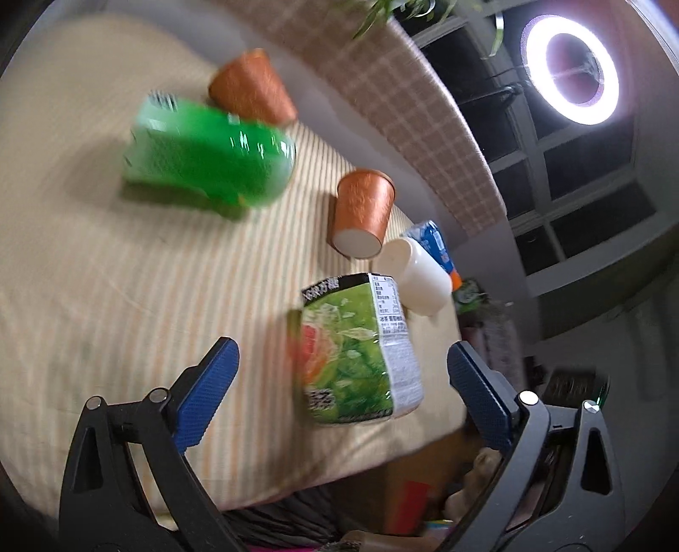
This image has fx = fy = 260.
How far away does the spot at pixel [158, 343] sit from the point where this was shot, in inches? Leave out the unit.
4.7

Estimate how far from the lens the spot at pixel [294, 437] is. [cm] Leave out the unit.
16.3

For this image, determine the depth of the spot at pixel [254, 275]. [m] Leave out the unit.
0.193

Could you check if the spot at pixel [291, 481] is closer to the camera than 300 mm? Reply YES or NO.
YES

